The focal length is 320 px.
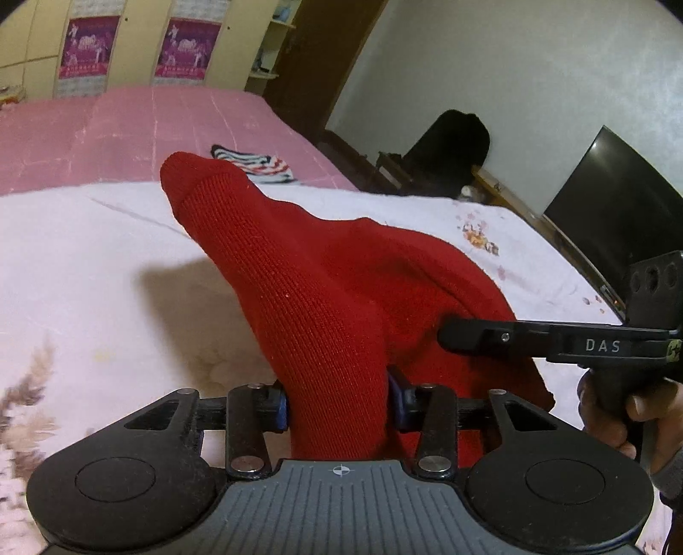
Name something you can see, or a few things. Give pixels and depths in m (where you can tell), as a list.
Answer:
- dark TV [610,205]
- bed [85,265]: 0.211 m
- garment [324,290]: 0.125 m
- pink cover [128,128]: 0.832 m

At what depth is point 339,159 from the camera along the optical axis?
292.0cm

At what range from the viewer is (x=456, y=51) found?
6.314 feet

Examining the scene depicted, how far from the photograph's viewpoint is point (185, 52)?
61.27 inches

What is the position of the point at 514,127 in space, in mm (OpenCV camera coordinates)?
(1231, -1194, 1777)

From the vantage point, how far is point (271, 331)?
12.0cm

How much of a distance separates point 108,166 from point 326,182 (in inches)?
27.93

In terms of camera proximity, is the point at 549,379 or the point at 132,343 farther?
the point at 549,379

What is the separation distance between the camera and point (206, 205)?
134 millimetres

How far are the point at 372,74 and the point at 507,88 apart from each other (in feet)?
5.03

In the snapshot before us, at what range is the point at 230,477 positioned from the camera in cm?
6.1

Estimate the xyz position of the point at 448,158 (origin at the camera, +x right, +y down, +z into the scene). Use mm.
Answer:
(802, -1032, 2131)

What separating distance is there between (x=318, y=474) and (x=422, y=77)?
3.05m

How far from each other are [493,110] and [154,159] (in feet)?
7.34

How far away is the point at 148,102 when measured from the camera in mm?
1063

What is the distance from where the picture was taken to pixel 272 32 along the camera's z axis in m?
2.05

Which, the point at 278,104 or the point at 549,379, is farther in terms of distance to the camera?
the point at 278,104

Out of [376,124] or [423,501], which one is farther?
[376,124]
